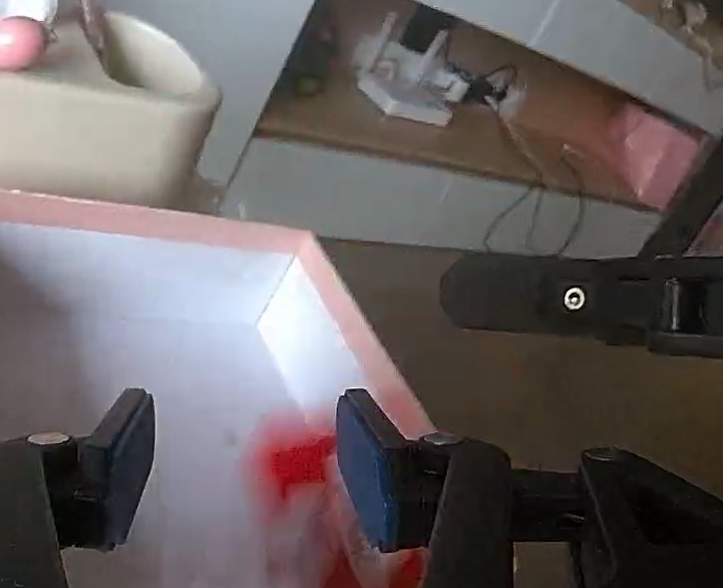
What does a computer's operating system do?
It manages the computer's hardware and lets other programs run.
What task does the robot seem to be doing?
It seems to be picking an item out of a box or putting one into it.
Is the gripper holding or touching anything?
Its jaws are open with nothing gripped between them, though a blurred red and white item is next to the right jaw and may be touching it.
From the camera, how far is the point at x=1, y=267, in cm?
The camera is 28.5 cm from the point at x=1, y=267.
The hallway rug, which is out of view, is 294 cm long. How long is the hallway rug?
294 cm
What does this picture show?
A black gripper with blue pads is above a white box with a pink rim, with a blurred red and white item near its right jaw and a beige container and a shelf behind.
From where the camera sits, does the blurred red-and-white packet at x=305, y=466 lie nearer than the spot at pixel x=668, y=197? Answer yes or no.
Yes.
